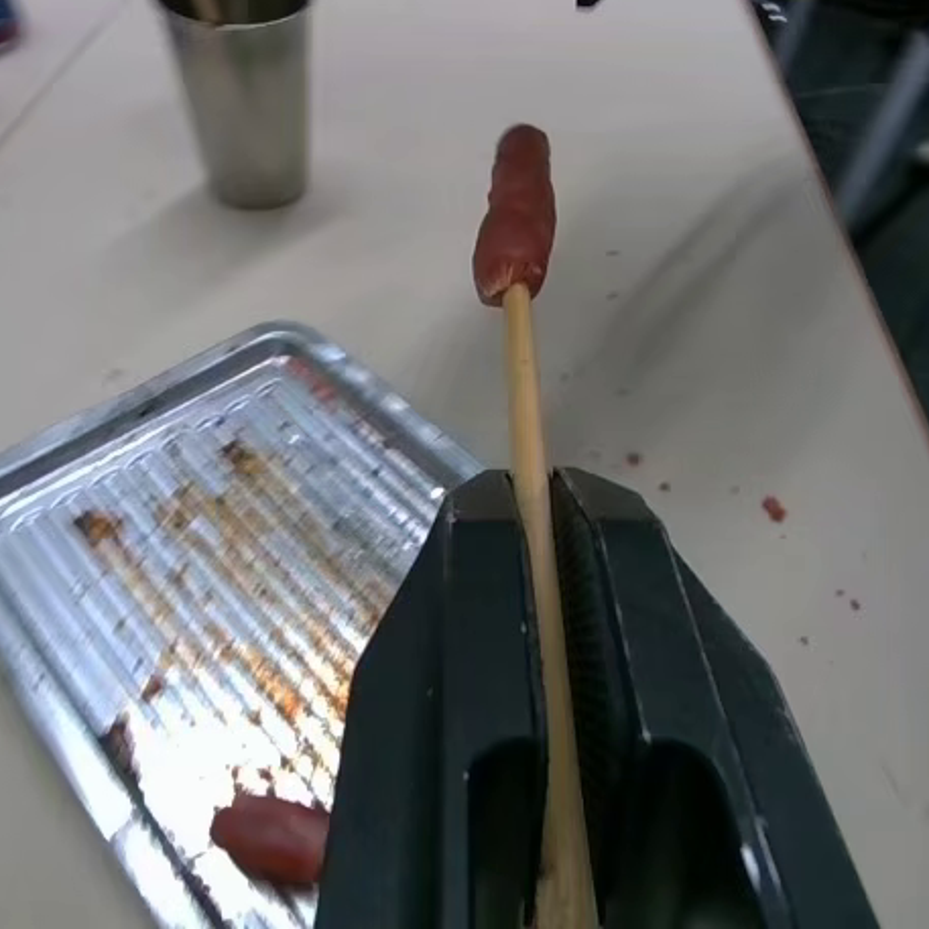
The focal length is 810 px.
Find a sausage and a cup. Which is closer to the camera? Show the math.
Sausage: at (513, 242), depth: about 14.2 cm
Cup: at (242, 66), depth: about 31.9 cm
Depths: 14.2 < 31.9
Closer: sausage
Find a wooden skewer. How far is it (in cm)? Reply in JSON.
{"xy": [523, 395], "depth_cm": 11.1}
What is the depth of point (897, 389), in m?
0.314
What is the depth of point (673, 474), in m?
0.273
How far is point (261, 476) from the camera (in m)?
0.253
